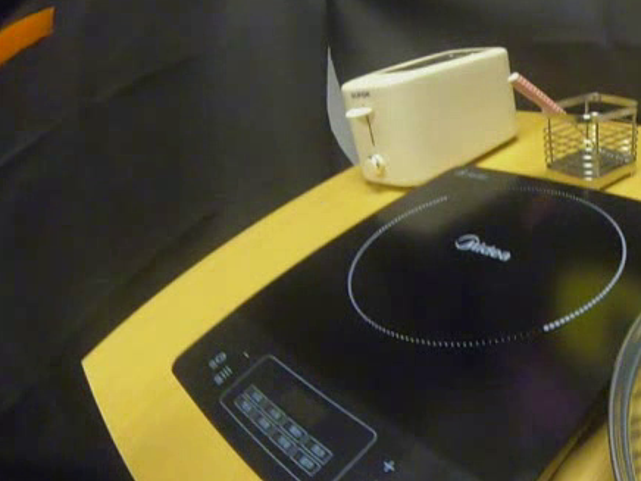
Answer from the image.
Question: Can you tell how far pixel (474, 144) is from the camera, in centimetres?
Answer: 58.3 cm.

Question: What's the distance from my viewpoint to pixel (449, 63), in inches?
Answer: 20.6 in.

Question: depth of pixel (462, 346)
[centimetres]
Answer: 25.1 cm.

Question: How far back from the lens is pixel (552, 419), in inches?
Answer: 7.3 in.

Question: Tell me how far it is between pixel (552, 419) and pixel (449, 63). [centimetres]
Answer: 47.9 cm.

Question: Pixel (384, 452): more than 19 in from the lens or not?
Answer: No.

